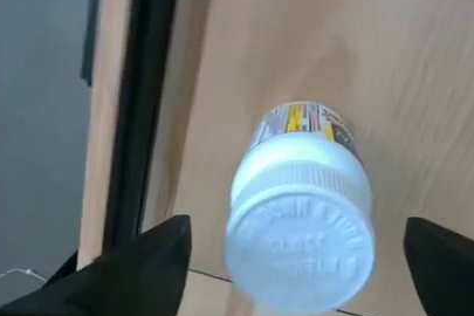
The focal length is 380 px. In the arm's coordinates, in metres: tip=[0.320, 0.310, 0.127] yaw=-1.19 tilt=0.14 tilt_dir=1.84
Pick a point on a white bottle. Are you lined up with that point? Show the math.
White bottle: pixel (303, 227)
Going straight down, the gripper lands at: (308, 219)
Gap right in the picture ~ -0.001 m
Gap up in the picture ~ -0.003 m
Picture right, in the arm's axes = (cos(yaw), sin(yaw)) = (cos(-1.19), sin(-1.19)) = (0.372, -0.928)
Picture up, in the arm's axes = (-sin(yaw), cos(yaw)) = (0.928, 0.372)
Move = gap right * picture right + gap up * picture up = -0.001 * (0.372, -0.928) + (-0.003) * (0.928, 0.372) = (-0.003, 0.000) m
New position = tip + move = (0.320, 0.310) + (-0.003, 0.000) = (0.317, 0.310) m
Distance to move = sqrt((-0.003)**2 + 0.000**2) = 0.003 m
Lined up (within 0.02 m)? 0.003 < 0.02, so yes
